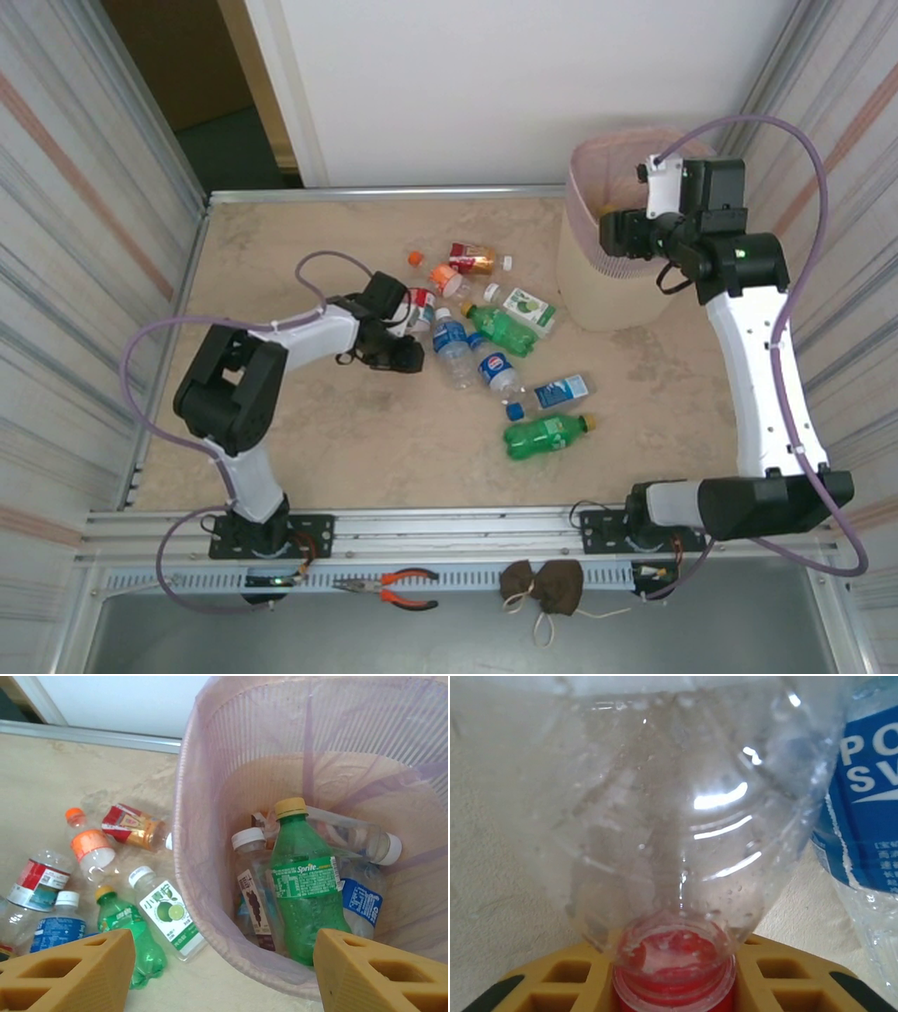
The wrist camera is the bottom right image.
| hand-cam up/down offset from the gripper axis to the blue-labelled bottle at <863, 795> | 5.5 cm up |
| sideways alignment to the blue-labelled bottle at <863, 795> | 4.1 cm right |
| range to the red cap at <674, 973> from gripper tips | 3.1 cm |
